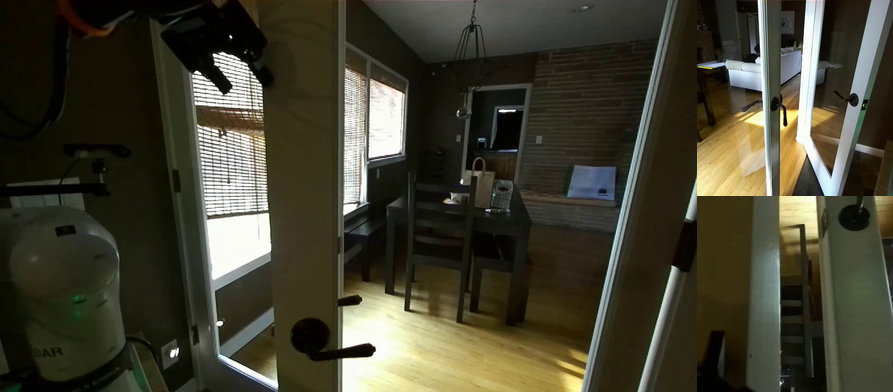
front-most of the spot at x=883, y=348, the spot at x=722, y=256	the spot at x=722, y=256
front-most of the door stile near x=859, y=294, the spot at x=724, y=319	the spot at x=724, y=319
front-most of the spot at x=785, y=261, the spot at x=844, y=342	the spot at x=844, y=342
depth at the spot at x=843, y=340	57.7 centimetres
